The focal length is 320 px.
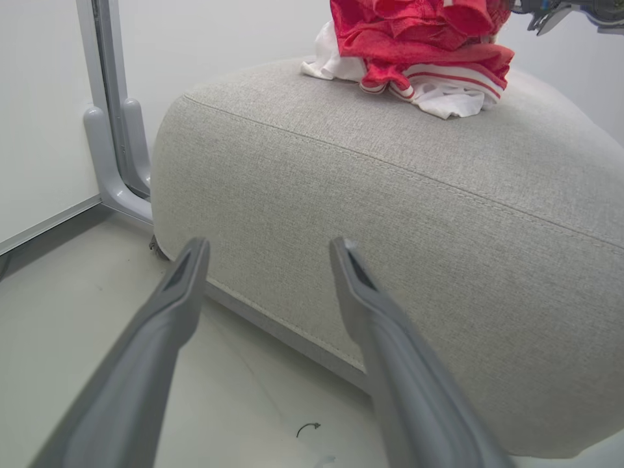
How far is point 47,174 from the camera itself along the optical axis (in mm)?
462

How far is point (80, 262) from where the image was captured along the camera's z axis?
0.536m

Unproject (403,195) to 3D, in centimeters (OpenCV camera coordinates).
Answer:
(7.4, -3.2, 26.5)

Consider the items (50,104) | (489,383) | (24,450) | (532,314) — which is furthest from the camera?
(50,104)

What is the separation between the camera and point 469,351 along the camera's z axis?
28.2cm

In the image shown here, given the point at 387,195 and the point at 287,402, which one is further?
the point at 287,402

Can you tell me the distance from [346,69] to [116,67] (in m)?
0.420

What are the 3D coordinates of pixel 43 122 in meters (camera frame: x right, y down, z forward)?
(-0.405, -0.169, 0.429)

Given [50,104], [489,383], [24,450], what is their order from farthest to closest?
[50,104] → [24,450] → [489,383]

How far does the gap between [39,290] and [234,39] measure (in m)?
0.693

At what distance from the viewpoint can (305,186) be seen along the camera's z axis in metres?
0.290

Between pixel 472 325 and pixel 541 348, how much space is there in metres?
0.049

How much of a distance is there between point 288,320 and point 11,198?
0.457m

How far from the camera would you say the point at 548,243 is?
0.241 meters

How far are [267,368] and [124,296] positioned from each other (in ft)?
0.874

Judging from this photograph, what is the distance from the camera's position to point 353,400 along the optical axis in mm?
450

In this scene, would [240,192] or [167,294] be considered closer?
[167,294]

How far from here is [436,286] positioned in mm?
271

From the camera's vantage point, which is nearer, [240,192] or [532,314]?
[532,314]

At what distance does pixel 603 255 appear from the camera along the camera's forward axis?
23.4 centimetres

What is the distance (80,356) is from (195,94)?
1.275 ft

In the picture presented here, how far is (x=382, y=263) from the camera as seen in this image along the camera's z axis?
28.3cm

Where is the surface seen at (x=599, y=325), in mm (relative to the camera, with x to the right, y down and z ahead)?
(202, 64, 237)
